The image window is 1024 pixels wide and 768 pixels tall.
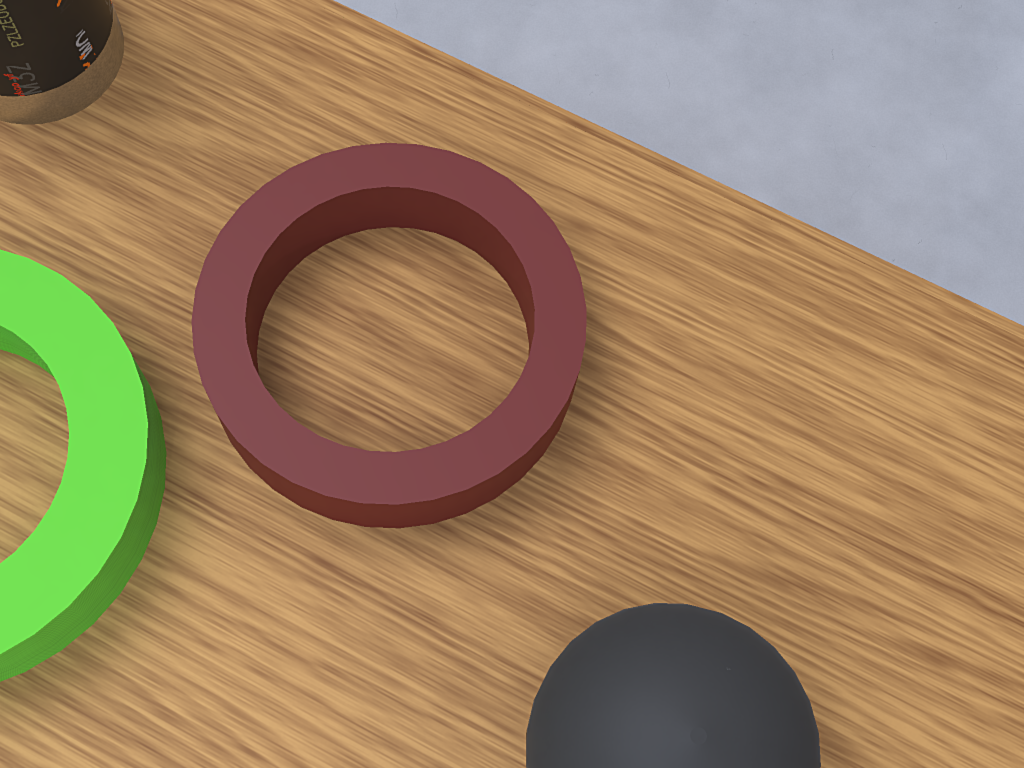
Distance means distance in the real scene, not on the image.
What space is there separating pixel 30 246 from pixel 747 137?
49.3 cm

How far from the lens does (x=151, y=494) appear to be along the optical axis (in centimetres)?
33.5

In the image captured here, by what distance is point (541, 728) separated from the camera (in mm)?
287

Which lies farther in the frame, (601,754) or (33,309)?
(33,309)

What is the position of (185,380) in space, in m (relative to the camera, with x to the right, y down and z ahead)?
(-0.090, -0.001, 0.359)

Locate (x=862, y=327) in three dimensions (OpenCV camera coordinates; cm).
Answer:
(10.1, -1.6, 37.6)

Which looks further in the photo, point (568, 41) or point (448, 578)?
point (568, 41)

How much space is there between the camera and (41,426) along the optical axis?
35.2 centimetres

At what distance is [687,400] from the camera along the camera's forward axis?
0.365 meters

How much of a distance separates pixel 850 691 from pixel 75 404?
0.212 m

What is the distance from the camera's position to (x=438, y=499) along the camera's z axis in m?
0.327

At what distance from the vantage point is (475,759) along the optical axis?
0.328 m

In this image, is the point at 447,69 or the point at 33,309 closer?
the point at 33,309

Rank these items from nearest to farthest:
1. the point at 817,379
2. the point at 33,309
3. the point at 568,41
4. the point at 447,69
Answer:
the point at 33,309 → the point at 817,379 → the point at 447,69 → the point at 568,41

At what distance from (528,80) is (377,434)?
1.511 feet

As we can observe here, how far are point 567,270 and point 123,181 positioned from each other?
0.134 metres

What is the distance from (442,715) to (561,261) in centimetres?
12.3

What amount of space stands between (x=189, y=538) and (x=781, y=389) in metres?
0.167

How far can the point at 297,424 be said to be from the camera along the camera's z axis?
0.331 meters

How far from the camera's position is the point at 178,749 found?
0.325m

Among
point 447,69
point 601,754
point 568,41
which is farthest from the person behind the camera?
point 568,41

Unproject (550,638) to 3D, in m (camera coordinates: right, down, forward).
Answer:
(0.010, 0.066, 0.340)

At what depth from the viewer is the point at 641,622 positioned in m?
0.289
